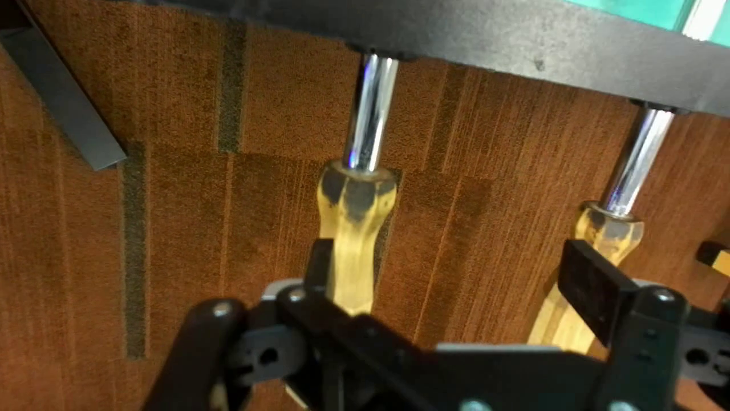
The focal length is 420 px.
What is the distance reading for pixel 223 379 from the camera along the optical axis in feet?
0.291

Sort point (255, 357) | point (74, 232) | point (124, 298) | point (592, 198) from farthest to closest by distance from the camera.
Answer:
point (592, 198)
point (124, 298)
point (74, 232)
point (255, 357)

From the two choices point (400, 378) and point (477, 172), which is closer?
point (400, 378)

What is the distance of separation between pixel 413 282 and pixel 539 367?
47.31 inches

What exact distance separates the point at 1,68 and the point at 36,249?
1.313 feet

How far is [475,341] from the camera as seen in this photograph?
1.456 meters

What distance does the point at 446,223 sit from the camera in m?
1.215

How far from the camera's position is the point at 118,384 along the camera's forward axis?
1.160 meters

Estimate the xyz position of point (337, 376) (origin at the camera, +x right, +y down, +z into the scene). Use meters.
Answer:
(-0.007, 0.039, 0.097)

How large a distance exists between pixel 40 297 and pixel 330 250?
3.856 feet

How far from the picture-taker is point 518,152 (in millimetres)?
1177

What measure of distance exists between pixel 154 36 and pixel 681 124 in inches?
57.00

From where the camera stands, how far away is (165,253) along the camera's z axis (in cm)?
104.3

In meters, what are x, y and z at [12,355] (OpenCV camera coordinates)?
(-0.888, 0.372, 1.046)

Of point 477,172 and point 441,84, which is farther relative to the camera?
point 477,172

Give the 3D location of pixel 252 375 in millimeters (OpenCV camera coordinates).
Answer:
(-31, 46, 113)

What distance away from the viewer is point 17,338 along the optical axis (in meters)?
1.032

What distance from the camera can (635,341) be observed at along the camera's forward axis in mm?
91

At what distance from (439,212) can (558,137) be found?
39.7 cm

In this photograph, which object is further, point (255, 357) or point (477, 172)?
point (477, 172)

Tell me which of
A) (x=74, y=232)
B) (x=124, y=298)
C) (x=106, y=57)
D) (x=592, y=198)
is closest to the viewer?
(x=106, y=57)

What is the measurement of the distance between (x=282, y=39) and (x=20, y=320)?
3.024 ft

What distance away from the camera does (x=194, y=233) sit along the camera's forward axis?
1.040 meters
